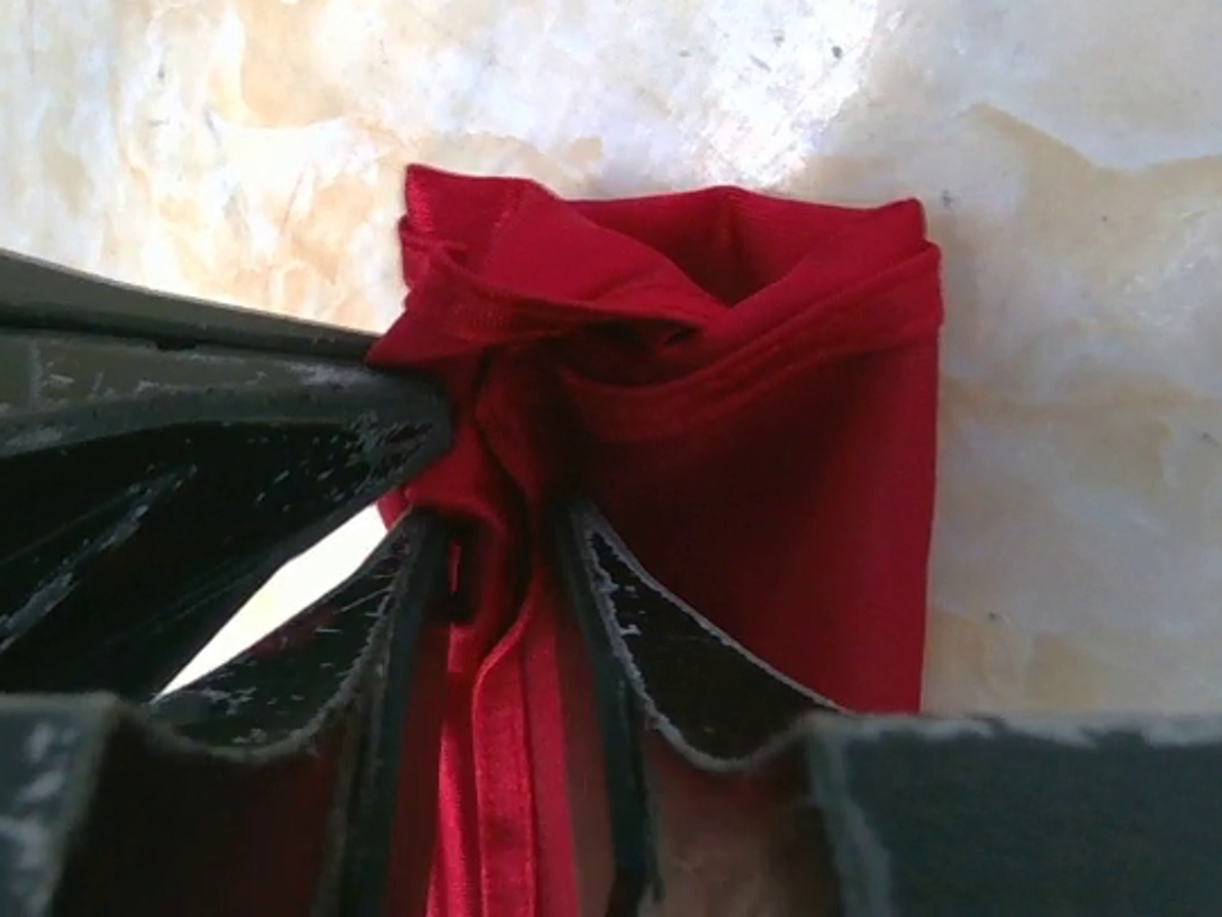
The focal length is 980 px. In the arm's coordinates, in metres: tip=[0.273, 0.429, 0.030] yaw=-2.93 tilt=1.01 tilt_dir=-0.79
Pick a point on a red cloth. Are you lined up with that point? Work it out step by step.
Red cloth: at (673, 345)
Where the gripper would land if lowered straight down: (504, 515)
Offset right in the picture: about 0.033 m
Offset up in the picture: about 0.027 m
Picture right, in the arm's axes = (cos(yaw), sin(yaw)) = (cos(-2.93), sin(-2.93)) = (-0.978, -0.210)
Picture up, in the arm's axes = (-sin(yaw), cos(yaw)) = (0.210, -0.978)
Move = offset right * picture right + offset up * picture up = 0.033 * (-0.978, -0.210) + 0.027 * (0.210, -0.978) = (-0.027, -0.033) m
Target = tip + move = (0.273, 0.429) + (-0.027, -0.033) = (0.246, 0.396) m
Distance to move = sqrt((-0.027)^2 + (-0.033)^2) = 0.043 m
Lined up (within 0.02 m)? 0.043 >= 0.02, so no
